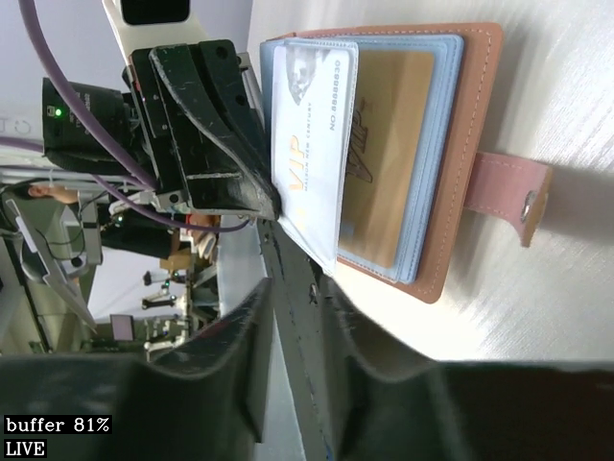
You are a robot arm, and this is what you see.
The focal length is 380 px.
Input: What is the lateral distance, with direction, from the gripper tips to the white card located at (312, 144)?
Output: right by 6 mm
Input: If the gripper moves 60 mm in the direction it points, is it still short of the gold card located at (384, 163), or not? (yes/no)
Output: no
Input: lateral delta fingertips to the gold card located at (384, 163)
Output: right by 35 mm
